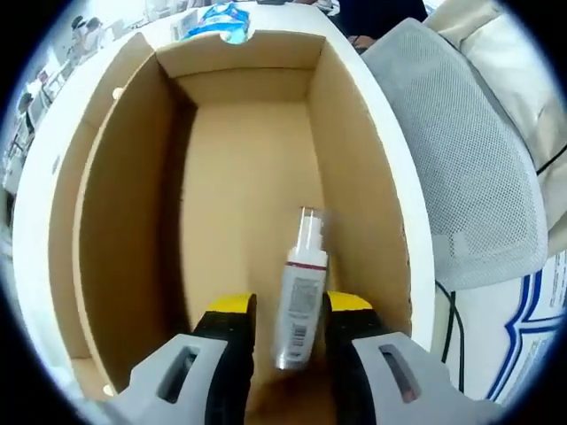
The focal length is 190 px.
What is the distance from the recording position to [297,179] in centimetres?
16.3

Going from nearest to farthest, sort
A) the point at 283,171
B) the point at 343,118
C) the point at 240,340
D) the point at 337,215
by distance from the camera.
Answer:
1. the point at 240,340
2. the point at 343,118
3. the point at 337,215
4. the point at 283,171

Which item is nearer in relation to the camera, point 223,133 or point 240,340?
point 240,340

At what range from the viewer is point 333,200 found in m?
0.142

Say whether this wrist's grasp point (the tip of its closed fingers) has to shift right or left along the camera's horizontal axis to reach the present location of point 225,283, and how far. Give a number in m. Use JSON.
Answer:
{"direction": "left", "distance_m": 0.047}

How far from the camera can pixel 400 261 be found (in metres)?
0.071

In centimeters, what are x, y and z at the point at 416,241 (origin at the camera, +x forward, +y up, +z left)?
(16.8, -3.3, -13.8)

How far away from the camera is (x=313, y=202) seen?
159 millimetres

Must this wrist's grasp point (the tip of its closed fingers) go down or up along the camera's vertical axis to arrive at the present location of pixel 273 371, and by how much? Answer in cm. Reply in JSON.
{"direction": "down", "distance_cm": 8.5}

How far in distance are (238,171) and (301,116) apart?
0.305ft

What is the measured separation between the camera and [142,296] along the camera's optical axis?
88mm

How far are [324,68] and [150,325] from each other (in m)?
0.245

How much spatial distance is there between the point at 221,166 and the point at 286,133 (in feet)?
0.234

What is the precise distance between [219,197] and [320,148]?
9.8cm

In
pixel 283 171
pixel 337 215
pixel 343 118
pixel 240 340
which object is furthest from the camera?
pixel 283 171

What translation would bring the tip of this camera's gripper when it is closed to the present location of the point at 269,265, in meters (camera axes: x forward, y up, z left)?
(0.015, 0.009, 0.013)

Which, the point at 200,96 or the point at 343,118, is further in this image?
the point at 200,96

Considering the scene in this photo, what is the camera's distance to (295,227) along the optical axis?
0.493 ft

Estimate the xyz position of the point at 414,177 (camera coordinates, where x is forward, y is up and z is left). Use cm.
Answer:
(19.0, 4.1, -15.2)

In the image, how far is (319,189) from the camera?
16.3 cm

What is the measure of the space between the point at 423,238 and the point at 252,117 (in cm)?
22.9

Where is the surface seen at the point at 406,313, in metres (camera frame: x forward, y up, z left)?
(0.063, -0.047, -0.052)

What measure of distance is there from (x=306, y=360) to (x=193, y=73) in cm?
24.4

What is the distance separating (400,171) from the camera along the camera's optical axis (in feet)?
0.616

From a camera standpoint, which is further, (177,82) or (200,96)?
(200,96)

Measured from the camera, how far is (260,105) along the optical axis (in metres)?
0.180

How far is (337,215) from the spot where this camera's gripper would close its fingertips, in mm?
61
